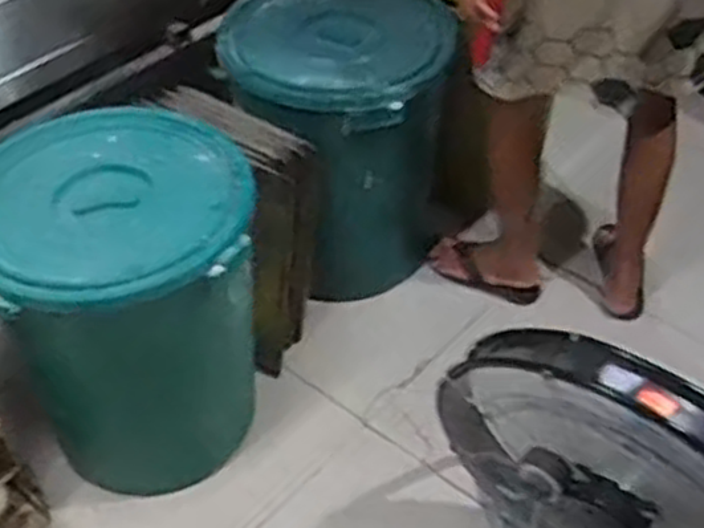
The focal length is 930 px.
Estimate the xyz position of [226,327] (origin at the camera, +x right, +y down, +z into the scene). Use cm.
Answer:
(-21.2, 10.6, 157.1)

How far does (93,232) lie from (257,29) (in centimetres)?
56.0

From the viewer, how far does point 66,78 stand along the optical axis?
1.830 metres

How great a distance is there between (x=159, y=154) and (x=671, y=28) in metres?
0.833

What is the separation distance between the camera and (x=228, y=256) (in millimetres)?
1343

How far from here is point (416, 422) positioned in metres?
1.700

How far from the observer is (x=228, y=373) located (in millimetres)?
1646

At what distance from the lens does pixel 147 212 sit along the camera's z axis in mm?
1378

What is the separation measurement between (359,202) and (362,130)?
0.222m

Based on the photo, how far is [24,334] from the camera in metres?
1.410

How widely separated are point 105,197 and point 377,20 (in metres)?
0.660

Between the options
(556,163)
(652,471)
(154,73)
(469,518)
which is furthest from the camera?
(556,163)

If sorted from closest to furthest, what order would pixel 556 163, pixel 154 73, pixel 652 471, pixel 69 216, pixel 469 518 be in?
pixel 652 471
pixel 69 216
pixel 469 518
pixel 154 73
pixel 556 163

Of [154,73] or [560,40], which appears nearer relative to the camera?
[560,40]

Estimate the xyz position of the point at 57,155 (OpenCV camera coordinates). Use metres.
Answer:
(-0.464, -0.170, 1.469)

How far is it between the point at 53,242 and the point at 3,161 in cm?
20.3

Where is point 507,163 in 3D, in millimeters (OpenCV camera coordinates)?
(305, -197, 1834)

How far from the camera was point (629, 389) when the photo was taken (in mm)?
1059

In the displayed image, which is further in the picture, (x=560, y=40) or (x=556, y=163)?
(x=556, y=163)

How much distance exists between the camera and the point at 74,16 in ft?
6.085

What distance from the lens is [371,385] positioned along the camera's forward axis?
189.9 cm

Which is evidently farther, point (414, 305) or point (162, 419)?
point (414, 305)

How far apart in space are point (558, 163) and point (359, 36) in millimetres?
627
